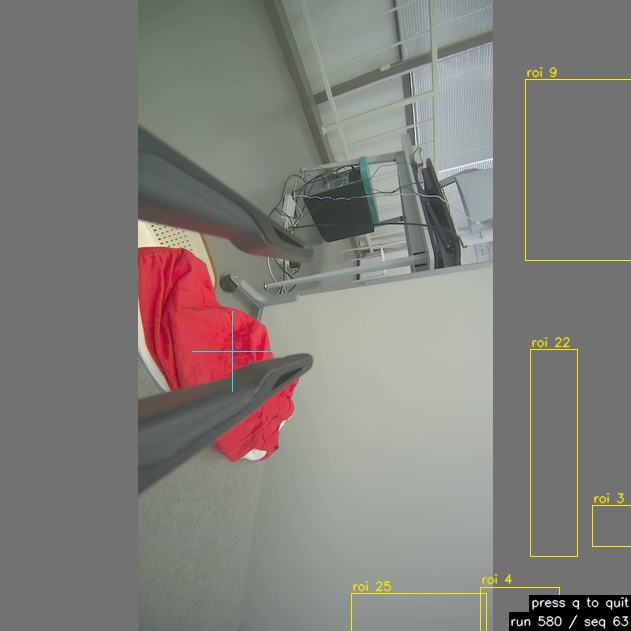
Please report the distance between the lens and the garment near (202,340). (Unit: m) About 0.303 m.
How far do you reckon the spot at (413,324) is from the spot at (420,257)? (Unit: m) About 0.320 m.
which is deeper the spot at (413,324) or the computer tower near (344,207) The computer tower near (344,207) is further.
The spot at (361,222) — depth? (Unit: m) Somewhere near 1.823 m.
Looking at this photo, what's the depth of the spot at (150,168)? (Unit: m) I'd say 0.049 m.
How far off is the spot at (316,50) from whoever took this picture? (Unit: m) Somewhere near 1.992 m.
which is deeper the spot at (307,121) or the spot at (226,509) The spot at (307,121), it's more distant.
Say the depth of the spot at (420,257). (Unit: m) It's about 0.938 m away.
